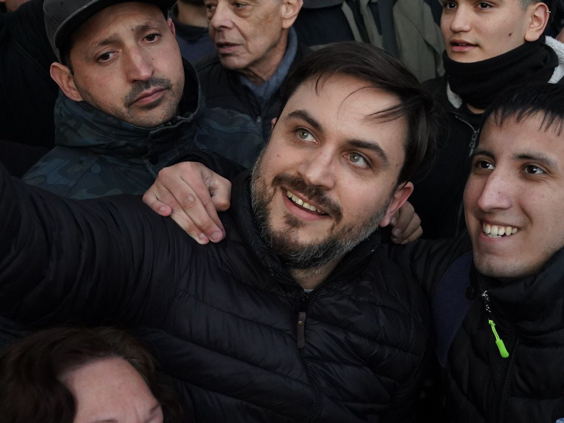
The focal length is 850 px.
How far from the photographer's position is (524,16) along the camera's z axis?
3201mm

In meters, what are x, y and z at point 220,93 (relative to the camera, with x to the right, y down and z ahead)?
(-0.26, -0.49, 3.55)

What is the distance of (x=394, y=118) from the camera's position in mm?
2181

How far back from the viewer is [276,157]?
84.7 inches

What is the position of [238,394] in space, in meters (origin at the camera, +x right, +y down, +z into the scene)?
(-0.10, 0.41, 1.97)

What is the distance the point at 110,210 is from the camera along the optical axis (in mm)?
1909

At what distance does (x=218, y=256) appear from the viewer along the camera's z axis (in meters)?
2.03

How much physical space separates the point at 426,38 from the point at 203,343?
2364 millimetres

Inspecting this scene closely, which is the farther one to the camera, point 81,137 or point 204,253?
point 81,137

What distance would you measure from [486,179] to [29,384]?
1.24 metres

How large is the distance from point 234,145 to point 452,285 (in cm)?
88

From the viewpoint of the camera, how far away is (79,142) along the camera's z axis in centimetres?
248

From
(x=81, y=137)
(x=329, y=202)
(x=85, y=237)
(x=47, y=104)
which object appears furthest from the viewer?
(x=47, y=104)

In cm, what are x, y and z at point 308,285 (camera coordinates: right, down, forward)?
(7, 18, 215)

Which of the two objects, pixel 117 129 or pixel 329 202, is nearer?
pixel 329 202

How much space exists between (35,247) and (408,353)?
3.40ft

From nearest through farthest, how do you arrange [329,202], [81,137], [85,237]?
[85,237]
[329,202]
[81,137]

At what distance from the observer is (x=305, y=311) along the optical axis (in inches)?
82.0

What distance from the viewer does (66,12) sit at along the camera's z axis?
2.52m

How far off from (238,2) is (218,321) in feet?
6.06

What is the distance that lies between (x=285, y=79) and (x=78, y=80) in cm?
67

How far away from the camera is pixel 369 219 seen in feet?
7.03

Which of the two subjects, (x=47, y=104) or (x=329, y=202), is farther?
(x=47, y=104)
